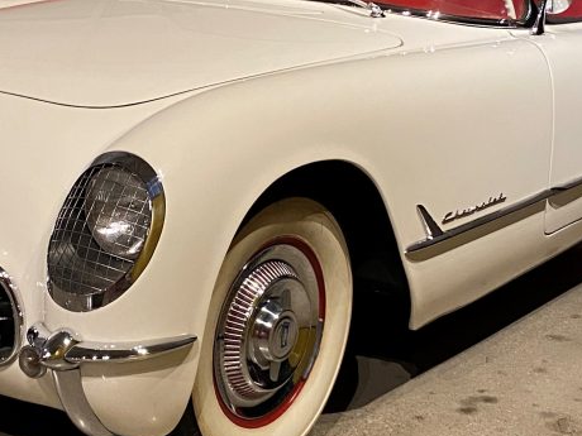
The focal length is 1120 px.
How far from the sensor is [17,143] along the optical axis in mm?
2089

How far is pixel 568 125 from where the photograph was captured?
2938 millimetres

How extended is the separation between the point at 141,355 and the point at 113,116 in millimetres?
494

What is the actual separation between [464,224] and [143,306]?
97cm

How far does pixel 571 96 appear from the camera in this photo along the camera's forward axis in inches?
116

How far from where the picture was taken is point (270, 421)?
2340 millimetres

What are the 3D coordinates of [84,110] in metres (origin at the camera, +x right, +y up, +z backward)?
(-0.40, 0.21, -2.15)

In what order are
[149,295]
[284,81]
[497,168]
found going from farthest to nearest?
[497,168], [284,81], [149,295]

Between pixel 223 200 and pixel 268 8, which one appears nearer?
pixel 223 200

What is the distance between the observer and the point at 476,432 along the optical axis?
2.59m

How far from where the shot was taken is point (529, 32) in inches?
118

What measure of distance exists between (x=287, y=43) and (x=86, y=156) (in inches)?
28.3

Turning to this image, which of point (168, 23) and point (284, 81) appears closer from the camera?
point (284, 81)

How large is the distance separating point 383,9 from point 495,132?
1.55 ft

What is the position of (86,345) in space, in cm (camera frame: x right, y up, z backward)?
(-34, -22, -188)

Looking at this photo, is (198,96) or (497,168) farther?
(497,168)

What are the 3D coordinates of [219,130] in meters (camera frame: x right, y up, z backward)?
(-0.13, 0.16, -2.03)

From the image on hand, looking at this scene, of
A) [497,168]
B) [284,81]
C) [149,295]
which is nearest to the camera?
[149,295]

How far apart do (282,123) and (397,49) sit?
0.60 m

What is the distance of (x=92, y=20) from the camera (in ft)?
9.17

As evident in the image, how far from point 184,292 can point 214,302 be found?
0.53 ft

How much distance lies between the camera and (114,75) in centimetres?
231

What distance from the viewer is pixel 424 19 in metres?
2.90
